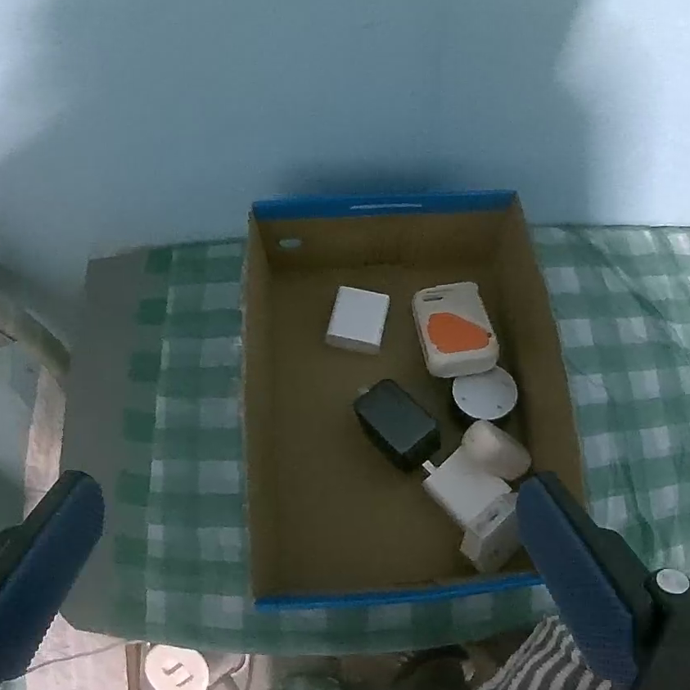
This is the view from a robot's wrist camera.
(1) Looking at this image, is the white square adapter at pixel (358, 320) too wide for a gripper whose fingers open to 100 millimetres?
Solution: no
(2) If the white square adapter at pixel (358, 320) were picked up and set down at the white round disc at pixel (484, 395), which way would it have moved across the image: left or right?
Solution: right
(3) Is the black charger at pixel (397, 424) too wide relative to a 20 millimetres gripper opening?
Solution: yes
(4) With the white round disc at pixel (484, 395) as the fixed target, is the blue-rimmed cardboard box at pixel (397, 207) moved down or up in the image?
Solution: down
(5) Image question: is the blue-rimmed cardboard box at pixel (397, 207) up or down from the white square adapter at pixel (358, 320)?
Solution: up
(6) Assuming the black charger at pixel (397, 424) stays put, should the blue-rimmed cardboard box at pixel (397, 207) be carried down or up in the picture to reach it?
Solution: down
